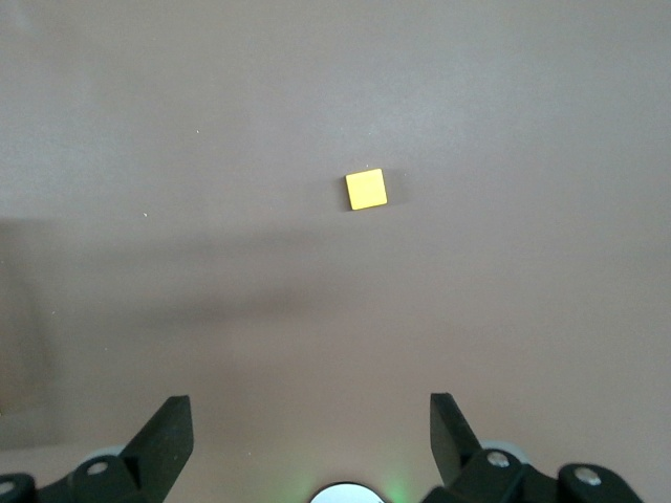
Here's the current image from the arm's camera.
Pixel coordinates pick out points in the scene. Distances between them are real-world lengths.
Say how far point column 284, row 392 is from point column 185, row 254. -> Around 28.4 cm.
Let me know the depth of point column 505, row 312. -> Around 65.5 cm.
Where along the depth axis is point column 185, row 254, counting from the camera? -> Around 63.7 cm.
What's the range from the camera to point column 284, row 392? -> Around 68.8 cm.
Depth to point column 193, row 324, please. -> Around 66.2 cm.
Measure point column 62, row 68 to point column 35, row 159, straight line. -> Around 14.1 cm.
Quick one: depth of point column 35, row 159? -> Around 60.4 cm.
